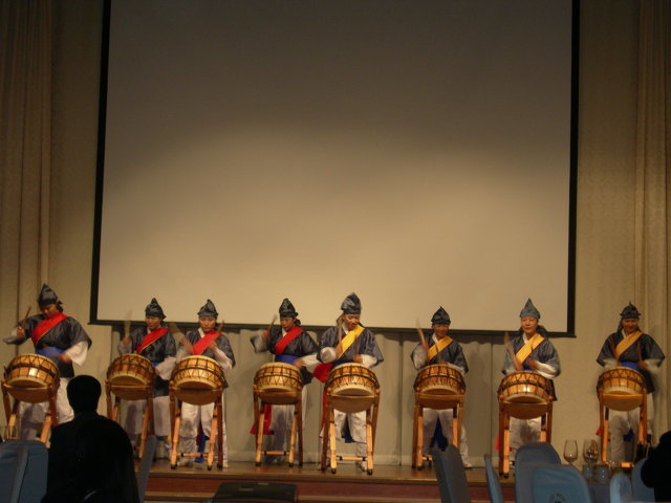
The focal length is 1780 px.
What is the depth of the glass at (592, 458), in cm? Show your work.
Edges: (591, 438), (591, 479)
Real span ≈ 20.8 cm
Span in the image = 479 − 438 = 41 px
Distance from the camera = focal length × real span ÷ span in the image = 1780 × 20.8 ÷ 41 = 903.0 cm
